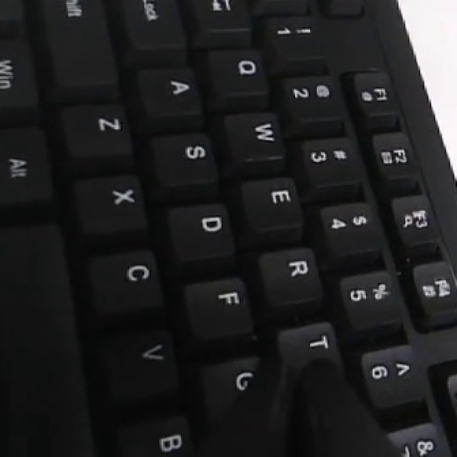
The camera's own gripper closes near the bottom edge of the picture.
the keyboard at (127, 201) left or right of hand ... left
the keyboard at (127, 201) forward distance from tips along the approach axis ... 2.0 inches
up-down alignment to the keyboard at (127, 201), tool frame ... up: 1.2 inches
